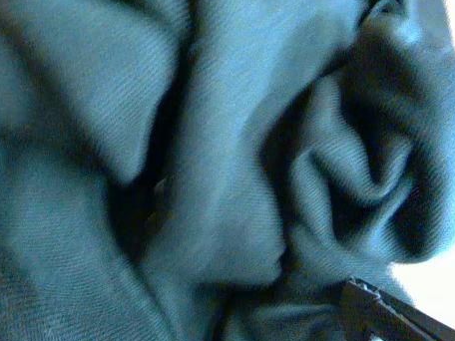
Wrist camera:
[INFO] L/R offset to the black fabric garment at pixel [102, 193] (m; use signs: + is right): -0.024
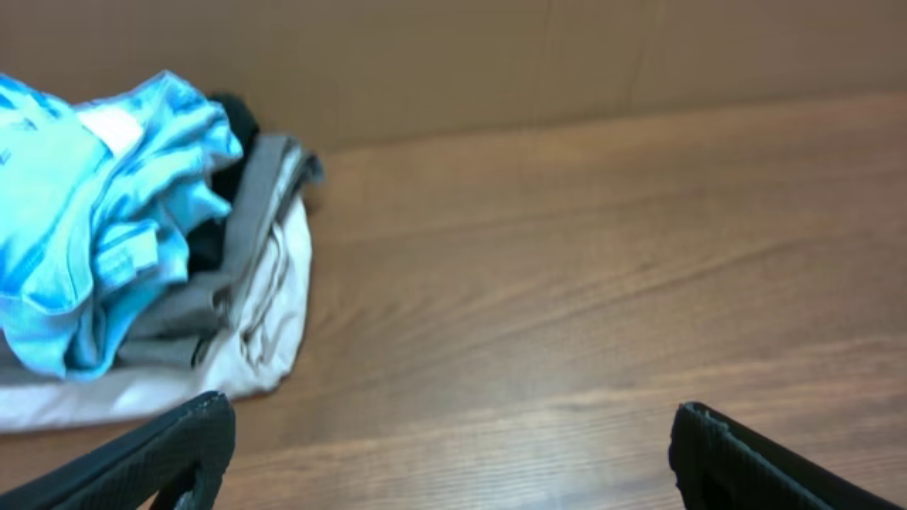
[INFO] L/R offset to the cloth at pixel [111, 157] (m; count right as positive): -0.221
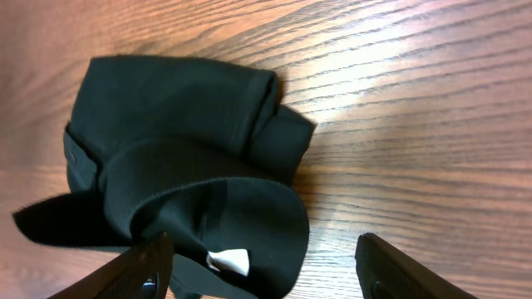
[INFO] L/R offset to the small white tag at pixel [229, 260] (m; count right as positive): -0.024
